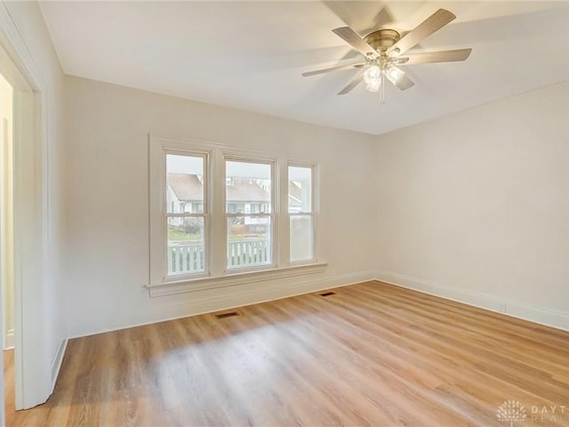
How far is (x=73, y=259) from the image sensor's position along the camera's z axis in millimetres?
2820

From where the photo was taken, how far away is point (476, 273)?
3761 mm

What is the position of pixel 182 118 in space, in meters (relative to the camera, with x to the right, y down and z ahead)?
(-1.23, -1.15, 3.40)

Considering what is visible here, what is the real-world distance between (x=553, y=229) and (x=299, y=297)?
314 cm

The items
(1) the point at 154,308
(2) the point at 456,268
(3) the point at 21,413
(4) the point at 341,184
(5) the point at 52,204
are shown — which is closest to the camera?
(3) the point at 21,413

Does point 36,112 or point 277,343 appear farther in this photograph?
point 277,343

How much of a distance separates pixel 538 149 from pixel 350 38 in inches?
110

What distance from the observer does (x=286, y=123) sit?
4187 mm

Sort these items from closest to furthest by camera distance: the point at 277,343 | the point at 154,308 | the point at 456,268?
the point at 277,343 → the point at 154,308 → the point at 456,268

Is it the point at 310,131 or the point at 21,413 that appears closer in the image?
the point at 21,413

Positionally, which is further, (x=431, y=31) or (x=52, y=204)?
(x=52, y=204)

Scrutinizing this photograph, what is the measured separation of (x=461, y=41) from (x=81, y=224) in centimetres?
385

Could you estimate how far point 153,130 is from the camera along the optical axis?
10.6 ft

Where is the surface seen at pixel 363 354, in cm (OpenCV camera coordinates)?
(71, 127, 252)

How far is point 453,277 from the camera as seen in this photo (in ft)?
13.2

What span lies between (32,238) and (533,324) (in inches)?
188

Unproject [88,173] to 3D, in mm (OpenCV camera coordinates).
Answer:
(-2015, -408, 2896)

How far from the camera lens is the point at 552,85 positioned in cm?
309

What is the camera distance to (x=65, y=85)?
2.80 m

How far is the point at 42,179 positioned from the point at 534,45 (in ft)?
12.8

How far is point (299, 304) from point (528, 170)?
3.23 meters

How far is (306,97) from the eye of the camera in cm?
338

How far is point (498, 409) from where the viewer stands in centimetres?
183
